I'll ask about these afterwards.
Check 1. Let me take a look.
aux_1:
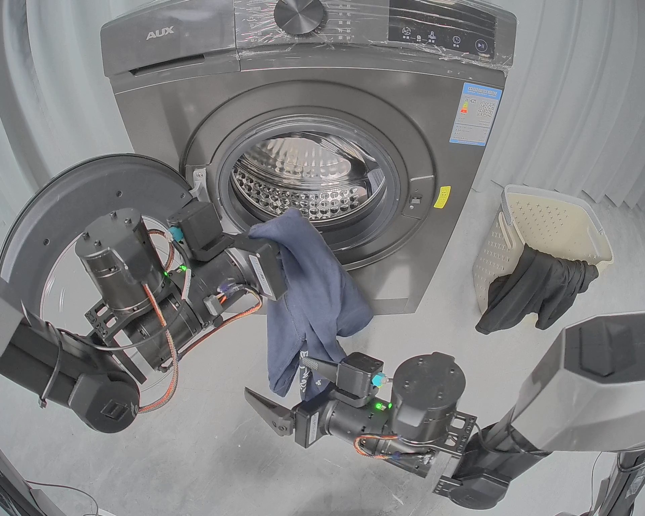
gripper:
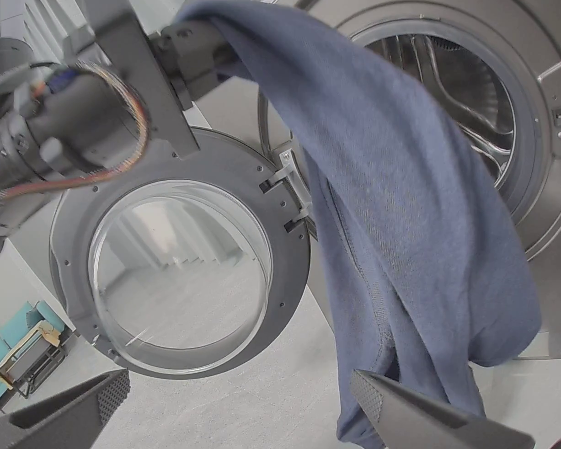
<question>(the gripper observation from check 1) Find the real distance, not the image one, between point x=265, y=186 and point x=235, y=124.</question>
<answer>roughly 130 millimetres</answer>
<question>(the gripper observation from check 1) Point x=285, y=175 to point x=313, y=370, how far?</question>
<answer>roughly 522 millimetres</answer>
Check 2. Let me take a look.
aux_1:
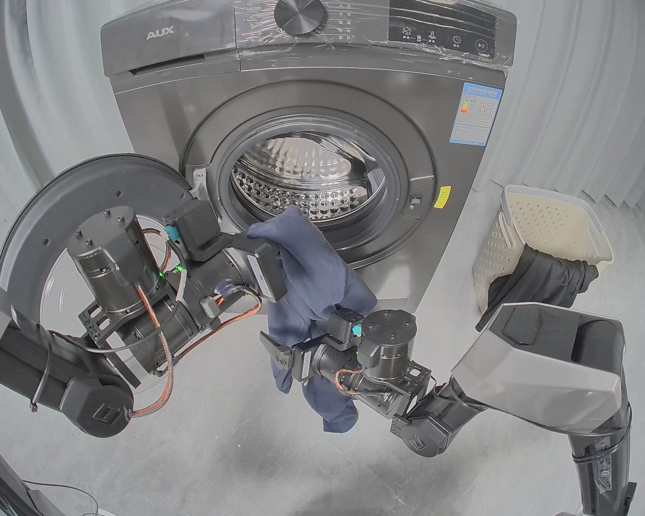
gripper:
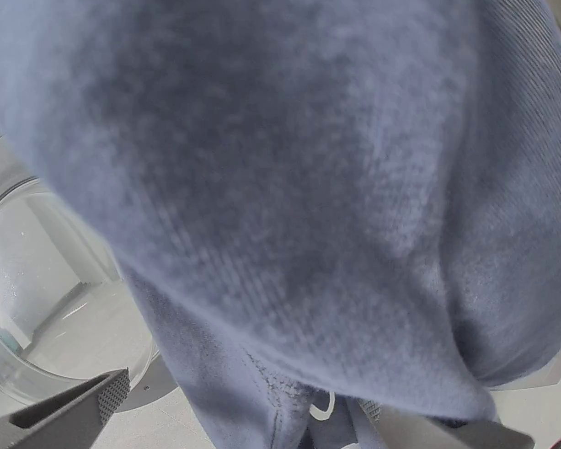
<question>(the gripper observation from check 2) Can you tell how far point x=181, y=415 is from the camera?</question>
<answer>roughly 475 millimetres</answer>
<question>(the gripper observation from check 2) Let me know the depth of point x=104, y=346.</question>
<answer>roughly 248 millimetres</answer>
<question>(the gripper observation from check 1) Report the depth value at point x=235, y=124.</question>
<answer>roughly 402 millimetres</answer>
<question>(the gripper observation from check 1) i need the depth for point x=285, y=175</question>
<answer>roughly 396 millimetres</answer>
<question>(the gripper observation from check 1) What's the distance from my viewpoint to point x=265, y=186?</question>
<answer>roughly 383 millimetres</answer>
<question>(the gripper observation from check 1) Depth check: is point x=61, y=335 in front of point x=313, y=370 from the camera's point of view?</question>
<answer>nope</answer>
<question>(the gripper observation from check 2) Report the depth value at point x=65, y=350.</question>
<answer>roughly 215 millimetres</answer>
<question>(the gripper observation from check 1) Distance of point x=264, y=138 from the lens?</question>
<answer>roughly 396 millimetres</answer>
